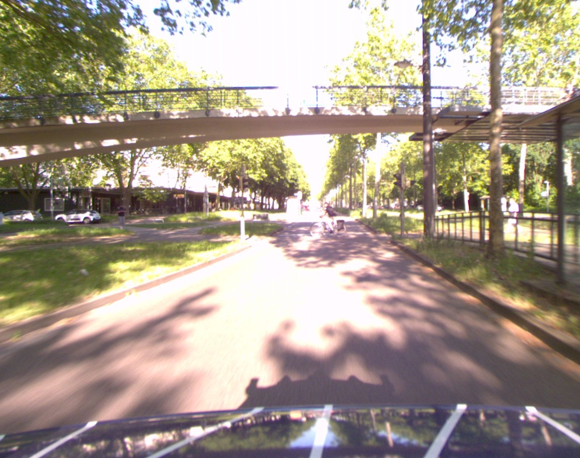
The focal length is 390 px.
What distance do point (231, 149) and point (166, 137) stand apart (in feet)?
126

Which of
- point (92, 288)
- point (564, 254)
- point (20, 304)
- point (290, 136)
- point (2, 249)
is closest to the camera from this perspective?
point (564, 254)

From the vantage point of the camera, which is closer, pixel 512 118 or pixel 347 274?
pixel 347 274

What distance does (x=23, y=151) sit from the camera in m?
18.3

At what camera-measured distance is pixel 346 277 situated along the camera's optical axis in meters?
8.98

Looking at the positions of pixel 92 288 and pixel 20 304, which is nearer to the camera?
pixel 20 304

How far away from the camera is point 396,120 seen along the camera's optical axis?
17526 millimetres

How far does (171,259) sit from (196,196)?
62.8 m

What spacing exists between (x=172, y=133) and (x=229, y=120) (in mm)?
2762

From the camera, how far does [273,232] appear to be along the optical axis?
74.4ft

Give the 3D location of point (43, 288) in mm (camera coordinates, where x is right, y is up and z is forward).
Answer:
(-4586, -1101, 8021)

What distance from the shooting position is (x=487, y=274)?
6.67 meters

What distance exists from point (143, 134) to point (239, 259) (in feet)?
28.0

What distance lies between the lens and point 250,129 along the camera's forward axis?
17.9 m

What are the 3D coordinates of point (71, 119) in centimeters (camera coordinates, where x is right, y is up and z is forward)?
(-880, 448, 1685)

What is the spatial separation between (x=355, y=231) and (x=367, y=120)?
752cm

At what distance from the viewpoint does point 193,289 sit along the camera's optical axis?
8.67 meters

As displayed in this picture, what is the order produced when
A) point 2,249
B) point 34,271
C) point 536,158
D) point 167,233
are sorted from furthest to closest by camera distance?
point 536,158 > point 167,233 > point 2,249 > point 34,271

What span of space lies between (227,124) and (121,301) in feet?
39.8

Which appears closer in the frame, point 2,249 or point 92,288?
point 92,288

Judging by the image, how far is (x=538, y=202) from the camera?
58249 mm

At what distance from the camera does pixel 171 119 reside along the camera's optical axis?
16829 mm

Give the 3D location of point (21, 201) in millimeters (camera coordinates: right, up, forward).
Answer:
(-34288, 3747, 54694)
